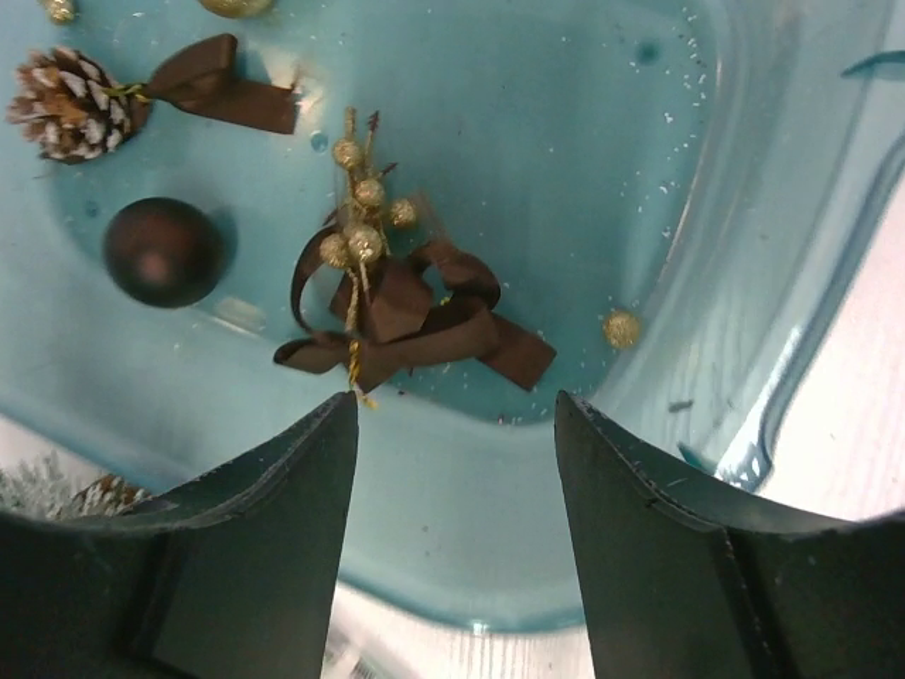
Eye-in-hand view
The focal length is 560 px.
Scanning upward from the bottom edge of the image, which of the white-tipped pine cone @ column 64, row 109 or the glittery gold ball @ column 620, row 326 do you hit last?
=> The white-tipped pine cone
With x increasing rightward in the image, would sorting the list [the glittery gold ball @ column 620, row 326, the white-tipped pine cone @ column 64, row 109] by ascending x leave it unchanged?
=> No
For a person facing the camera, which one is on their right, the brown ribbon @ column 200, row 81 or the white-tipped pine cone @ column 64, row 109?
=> The white-tipped pine cone
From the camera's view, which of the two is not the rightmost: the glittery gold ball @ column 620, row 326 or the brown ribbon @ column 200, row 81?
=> The brown ribbon
